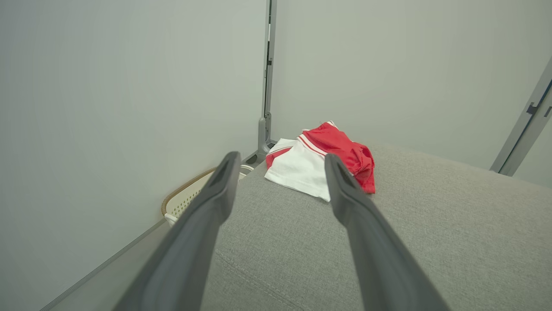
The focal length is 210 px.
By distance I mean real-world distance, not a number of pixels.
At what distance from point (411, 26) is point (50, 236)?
1.128 m

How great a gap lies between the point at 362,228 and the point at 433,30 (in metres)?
0.904

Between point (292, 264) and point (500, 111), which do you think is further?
point (500, 111)

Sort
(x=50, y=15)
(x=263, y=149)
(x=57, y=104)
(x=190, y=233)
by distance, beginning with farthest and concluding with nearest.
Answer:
(x=263, y=149) > (x=57, y=104) > (x=50, y=15) > (x=190, y=233)

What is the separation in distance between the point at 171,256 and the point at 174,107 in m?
0.577

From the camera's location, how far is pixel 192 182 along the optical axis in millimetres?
702

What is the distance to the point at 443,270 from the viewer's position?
24.9 centimetres

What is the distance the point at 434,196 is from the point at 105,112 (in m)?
0.637

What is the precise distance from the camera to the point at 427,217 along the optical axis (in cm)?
31.6

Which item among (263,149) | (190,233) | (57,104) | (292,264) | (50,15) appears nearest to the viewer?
(190,233)

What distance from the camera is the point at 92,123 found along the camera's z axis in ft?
1.310

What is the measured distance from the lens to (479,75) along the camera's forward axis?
0.672 m

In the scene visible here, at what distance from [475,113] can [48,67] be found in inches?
44.87

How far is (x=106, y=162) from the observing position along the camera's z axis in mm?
442

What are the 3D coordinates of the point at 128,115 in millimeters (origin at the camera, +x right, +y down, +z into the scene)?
(-323, -72, 460)

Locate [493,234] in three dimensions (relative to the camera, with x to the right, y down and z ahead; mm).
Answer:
(316, 124, 289)

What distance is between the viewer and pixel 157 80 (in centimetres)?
49.8

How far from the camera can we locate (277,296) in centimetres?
24.2

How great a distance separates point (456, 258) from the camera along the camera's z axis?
26.0 centimetres

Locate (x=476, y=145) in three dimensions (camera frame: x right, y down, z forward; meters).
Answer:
(0.743, -0.012, 0.750)

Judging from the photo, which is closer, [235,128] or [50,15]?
[50,15]
